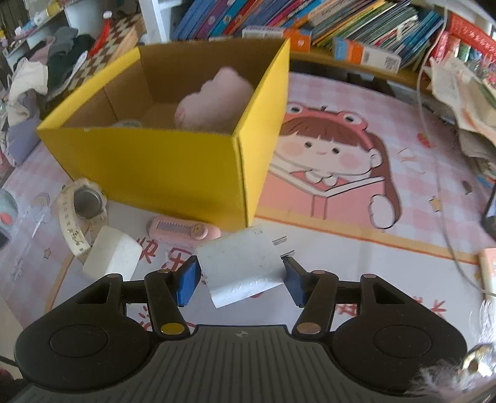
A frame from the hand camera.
Prompt: With image rows numbered from the top starting at zero, is the row number of the white block at (112, 257) larger than that of the pink plush at (214, 99)?
Response: yes

Prompt: When the white block at (112, 257) is dragged toward the photo's centre, which side of it trails, right or left?
Response: left

Prompt: Which object has less sideways clearance from the picture's right border, the white block at (112, 257) or the white charger plug at (242, 266)?
Response: the white charger plug

